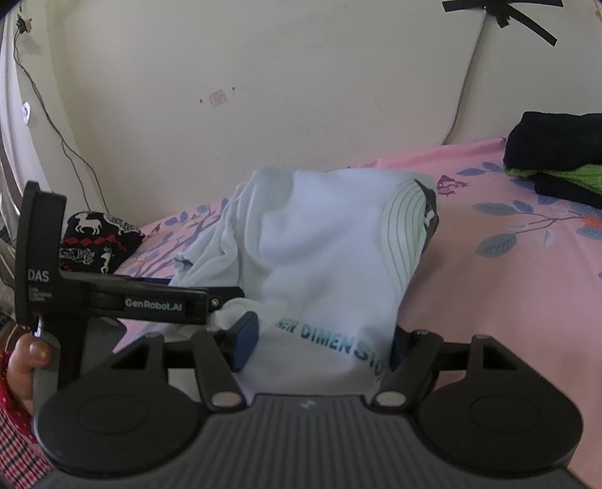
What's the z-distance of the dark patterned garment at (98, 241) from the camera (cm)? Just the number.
47.3
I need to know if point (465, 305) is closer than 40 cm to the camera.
Yes
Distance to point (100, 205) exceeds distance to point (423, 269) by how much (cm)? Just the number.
47.7
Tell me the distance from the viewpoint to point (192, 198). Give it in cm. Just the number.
59.0
